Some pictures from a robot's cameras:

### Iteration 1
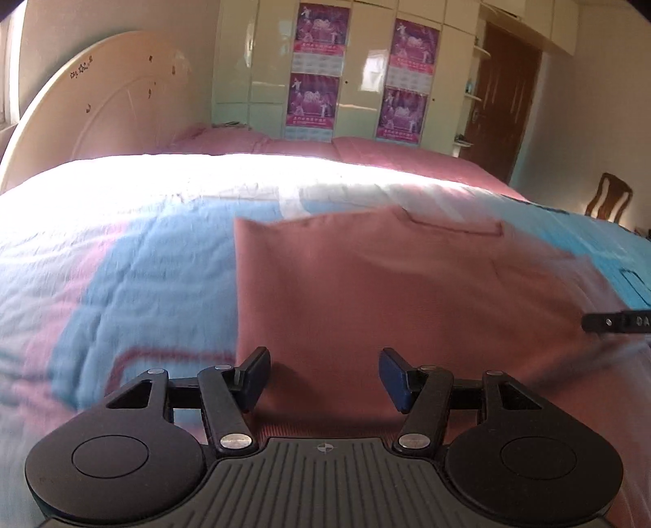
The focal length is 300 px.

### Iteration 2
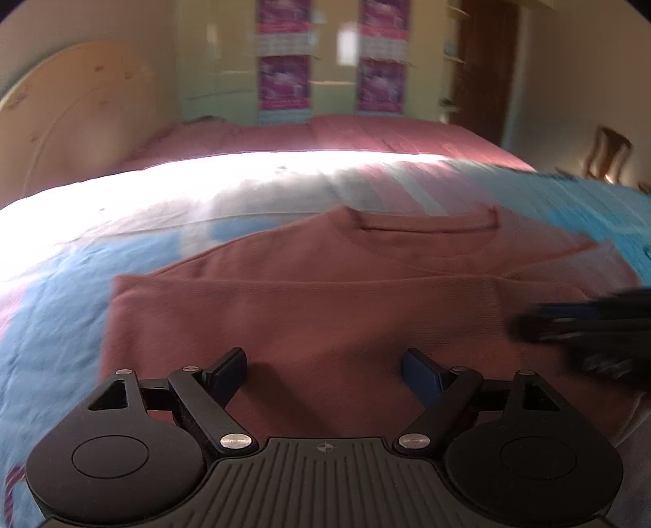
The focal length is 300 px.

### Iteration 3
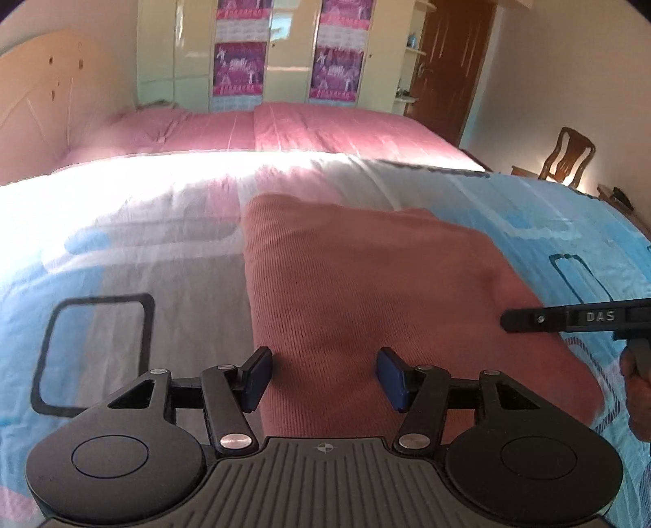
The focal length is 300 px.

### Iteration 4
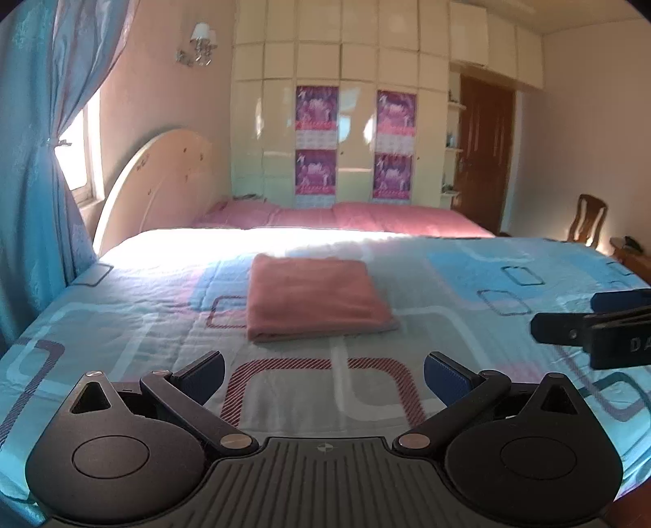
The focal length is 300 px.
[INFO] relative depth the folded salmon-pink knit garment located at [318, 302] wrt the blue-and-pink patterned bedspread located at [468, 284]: -9 centimeters
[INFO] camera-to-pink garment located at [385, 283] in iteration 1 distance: 20 centimeters
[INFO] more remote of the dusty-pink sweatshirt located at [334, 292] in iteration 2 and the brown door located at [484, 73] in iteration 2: the brown door
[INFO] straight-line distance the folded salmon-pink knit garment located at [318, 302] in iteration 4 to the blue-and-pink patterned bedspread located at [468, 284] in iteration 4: 37 centimeters
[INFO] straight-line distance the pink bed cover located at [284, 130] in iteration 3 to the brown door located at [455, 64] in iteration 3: 265 centimeters
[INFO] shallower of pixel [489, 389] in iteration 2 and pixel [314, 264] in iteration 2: pixel [489, 389] in iteration 2
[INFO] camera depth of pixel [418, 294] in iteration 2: 18 centimeters
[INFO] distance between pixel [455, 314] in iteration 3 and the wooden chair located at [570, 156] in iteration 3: 286 centimeters
